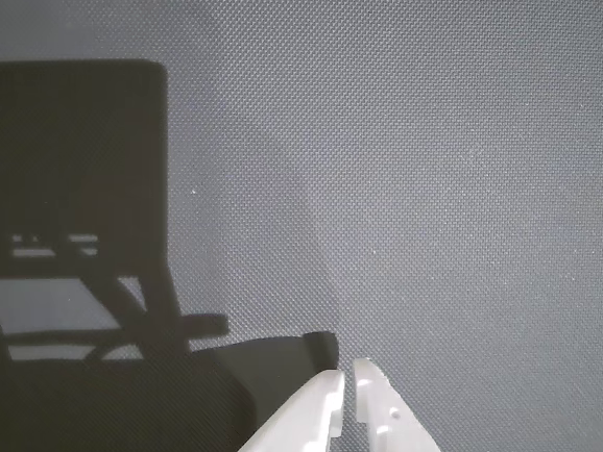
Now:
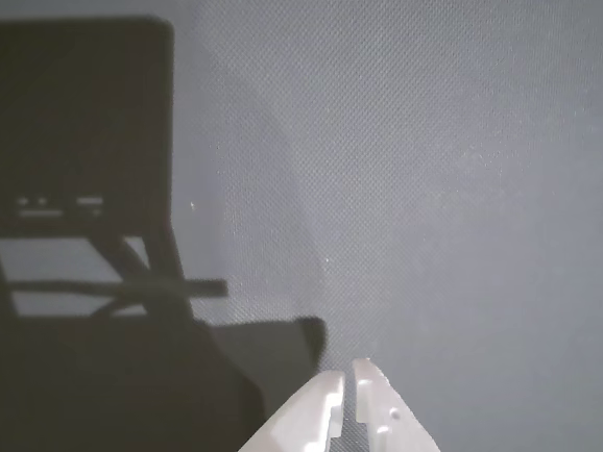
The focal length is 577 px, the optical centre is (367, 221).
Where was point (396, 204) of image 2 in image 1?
[401, 214]
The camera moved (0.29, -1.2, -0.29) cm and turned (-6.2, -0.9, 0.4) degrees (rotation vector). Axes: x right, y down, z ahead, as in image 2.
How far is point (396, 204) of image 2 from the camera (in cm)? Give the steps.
In image 1: (401, 214)
Lens distortion: small
With the camera's turn undone = (401, 214) rotated by (6.2, 0.9, -0.4) degrees = (410, 151)
Parallax in y = 151 - 204 = -53 px
Pixels from centre = 151 - 221 = -70 px
Depth = (focal length * move down - pixels from centre * move ahead) / parallax = (577 * (-1.2) - (-70) * (-0.29)) / (-53) = (-692.4 - 20.3) / (-53) = -712.7 / (-53) = 13.4 cm
